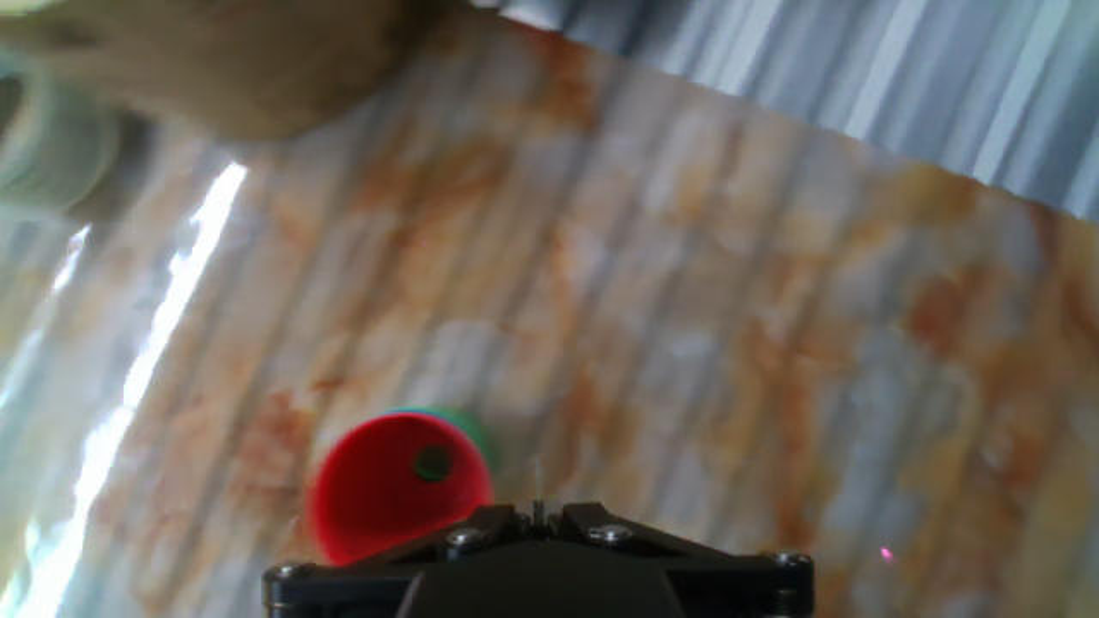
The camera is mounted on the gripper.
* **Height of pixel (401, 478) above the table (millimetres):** 21
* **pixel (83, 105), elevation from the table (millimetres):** 26
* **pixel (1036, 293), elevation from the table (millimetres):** 0
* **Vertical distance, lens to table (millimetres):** 448
